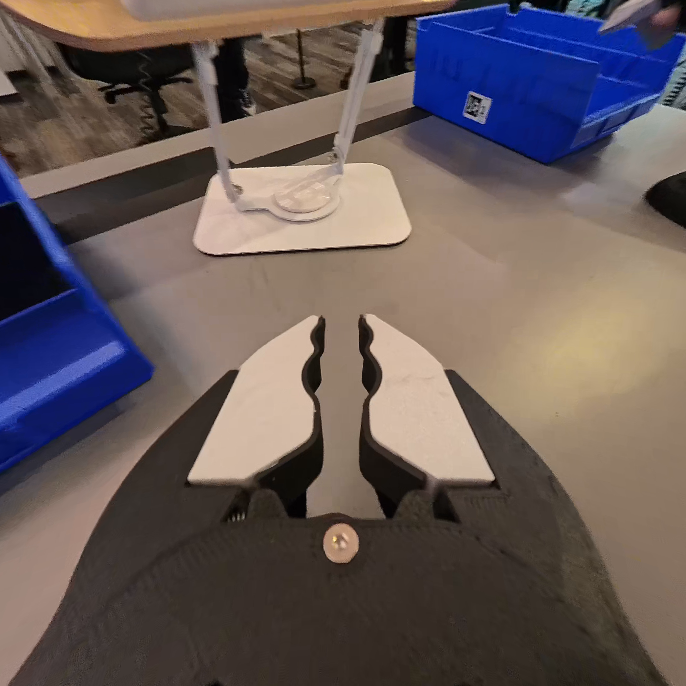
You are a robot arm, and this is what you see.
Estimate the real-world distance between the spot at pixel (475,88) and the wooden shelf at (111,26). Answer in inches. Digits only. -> 17.6
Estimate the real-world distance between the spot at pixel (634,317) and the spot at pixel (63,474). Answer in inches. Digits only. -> 17.2
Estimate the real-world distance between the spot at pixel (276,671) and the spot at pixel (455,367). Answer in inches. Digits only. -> 8.1
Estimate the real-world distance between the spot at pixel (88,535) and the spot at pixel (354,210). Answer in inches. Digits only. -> 13.4
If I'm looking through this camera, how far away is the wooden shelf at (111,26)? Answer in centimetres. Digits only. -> 14.9
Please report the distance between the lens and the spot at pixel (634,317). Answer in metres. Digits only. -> 0.244
